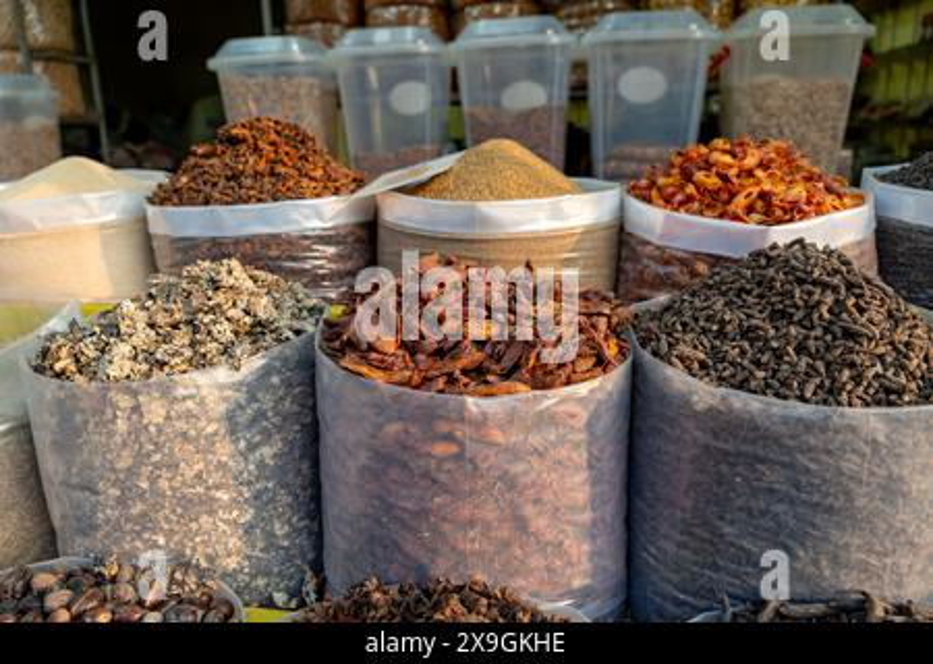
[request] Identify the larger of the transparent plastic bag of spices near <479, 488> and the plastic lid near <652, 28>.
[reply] The transparent plastic bag of spices.
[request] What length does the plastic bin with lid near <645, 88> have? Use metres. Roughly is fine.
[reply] 0.3 meters.
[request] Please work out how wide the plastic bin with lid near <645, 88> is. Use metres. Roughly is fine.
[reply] 0.2 meters.
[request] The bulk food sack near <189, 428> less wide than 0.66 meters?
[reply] Yes.
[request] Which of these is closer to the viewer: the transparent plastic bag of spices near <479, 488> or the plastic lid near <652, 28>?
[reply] The transparent plastic bag of spices.
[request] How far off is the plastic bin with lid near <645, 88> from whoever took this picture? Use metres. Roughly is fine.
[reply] 2.0 meters.
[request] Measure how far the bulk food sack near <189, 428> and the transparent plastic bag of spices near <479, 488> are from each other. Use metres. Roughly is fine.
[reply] 0.3 meters.
